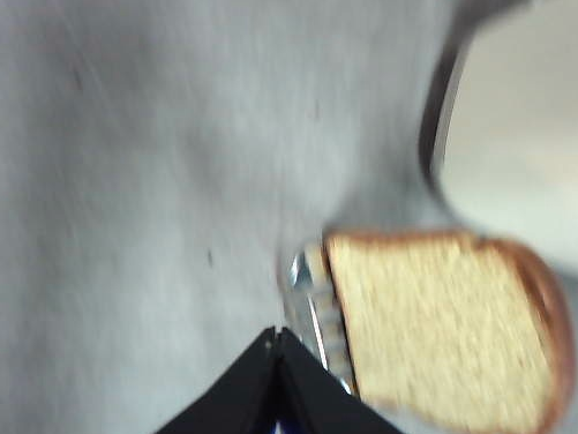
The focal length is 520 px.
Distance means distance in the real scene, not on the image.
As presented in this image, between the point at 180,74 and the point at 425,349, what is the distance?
0.21 meters

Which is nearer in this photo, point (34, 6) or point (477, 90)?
point (34, 6)

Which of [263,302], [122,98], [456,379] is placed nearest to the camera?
[456,379]

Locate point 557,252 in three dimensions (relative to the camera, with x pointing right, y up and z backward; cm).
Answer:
(19.1, -2.5, -38.0)

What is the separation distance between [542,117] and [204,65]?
0.624 feet

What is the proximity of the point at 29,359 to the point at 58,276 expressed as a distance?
44mm

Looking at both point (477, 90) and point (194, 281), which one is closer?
point (194, 281)

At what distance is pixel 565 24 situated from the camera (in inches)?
11.38

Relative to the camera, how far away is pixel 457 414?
27.3 cm

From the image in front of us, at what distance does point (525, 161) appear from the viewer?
0.970 ft

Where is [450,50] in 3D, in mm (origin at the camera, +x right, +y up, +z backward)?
(119, 122, -396)

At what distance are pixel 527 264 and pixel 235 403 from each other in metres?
0.17

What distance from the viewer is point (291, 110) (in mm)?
337

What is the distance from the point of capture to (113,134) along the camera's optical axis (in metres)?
0.29

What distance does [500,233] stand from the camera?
0.38 m

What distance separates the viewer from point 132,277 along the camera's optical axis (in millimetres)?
287

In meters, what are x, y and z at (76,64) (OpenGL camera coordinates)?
(-0.114, 0.082, -0.284)

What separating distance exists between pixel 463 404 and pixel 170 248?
0.584 feet

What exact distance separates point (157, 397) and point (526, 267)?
0.662 ft

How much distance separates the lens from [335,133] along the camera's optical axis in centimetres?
34.9

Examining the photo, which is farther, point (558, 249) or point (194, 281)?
point (558, 249)

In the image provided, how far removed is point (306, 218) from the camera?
336 millimetres

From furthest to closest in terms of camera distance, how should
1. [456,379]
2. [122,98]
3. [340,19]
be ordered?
[340,19] → [122,98] → [456,379]
